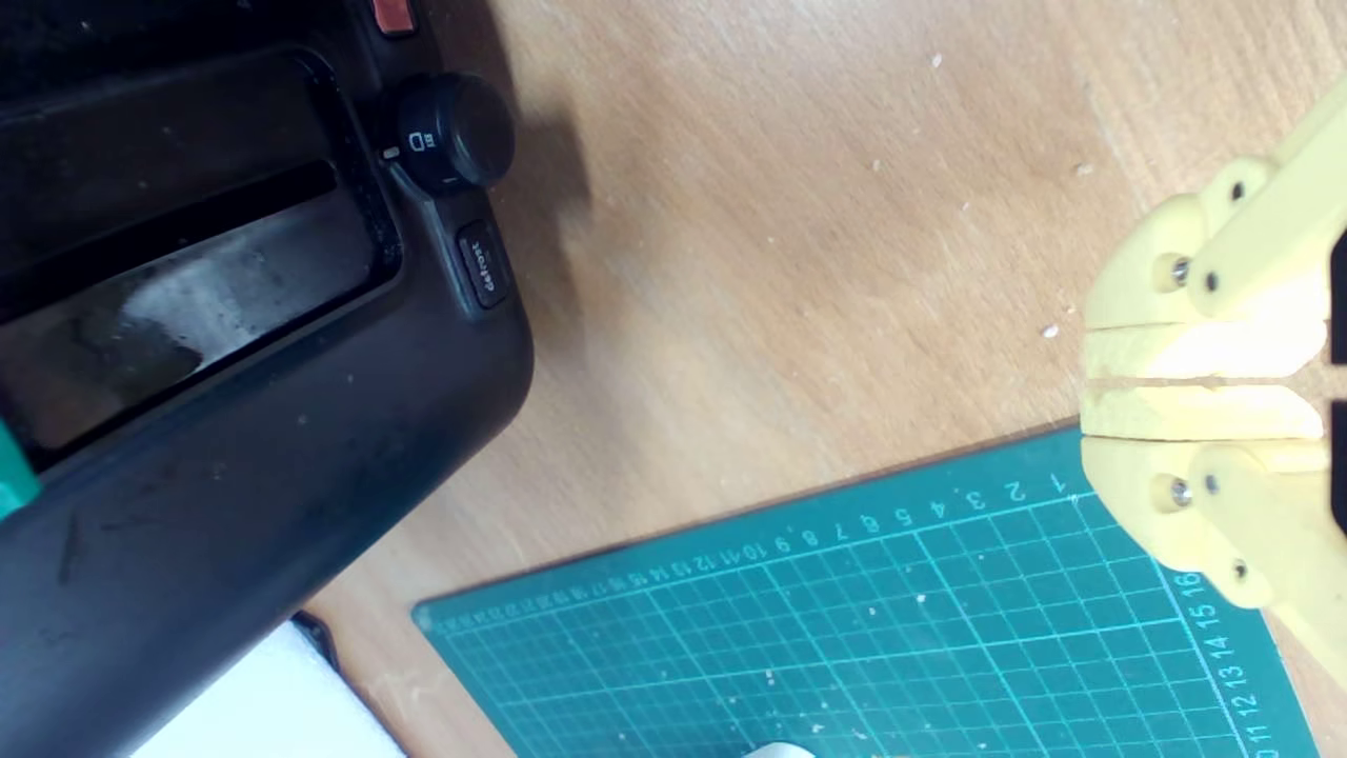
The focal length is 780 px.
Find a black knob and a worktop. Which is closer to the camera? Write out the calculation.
Black knob: at (459, 132), depth ≈ 23.1 cm
Worktop: at (789, 263), depth ≈ 27.7 cm
Depths: 23.1 < 27.7
Closer: black knob
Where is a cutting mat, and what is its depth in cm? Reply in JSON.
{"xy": [896, 631], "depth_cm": 33.6}
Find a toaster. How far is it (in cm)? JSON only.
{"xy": [263, 441], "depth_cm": 19.5}
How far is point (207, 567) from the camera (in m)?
0.183
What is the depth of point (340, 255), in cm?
21.9
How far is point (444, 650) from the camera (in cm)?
51.8
